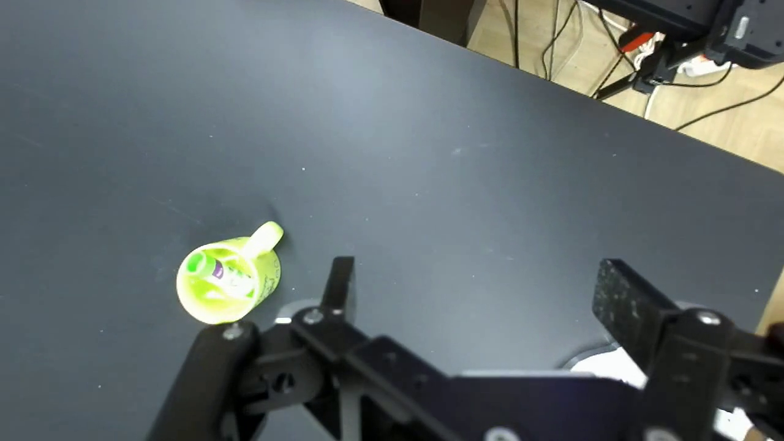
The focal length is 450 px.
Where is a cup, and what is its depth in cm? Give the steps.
Position in the image: (216, 307)
Edges: (179, 297), (278, 261)
Span in the image = √((278 - 179)² + (297 - 261)²) = 105 px
Physical span ≈ 11.7 cm
Distance from the camera = focal length × physical span / span in the image = 450 × 11.7 / 105 = 50.1 cm
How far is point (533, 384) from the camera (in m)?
0.094
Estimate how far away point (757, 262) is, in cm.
57.1
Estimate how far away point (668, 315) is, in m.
0.124
